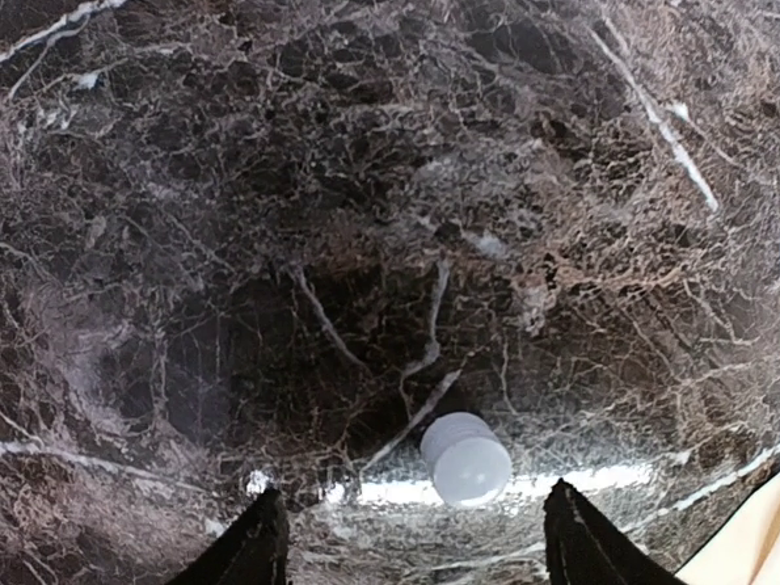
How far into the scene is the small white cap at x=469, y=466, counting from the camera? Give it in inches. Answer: 4.6 in
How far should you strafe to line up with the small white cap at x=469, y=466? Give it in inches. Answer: 0.6 in right
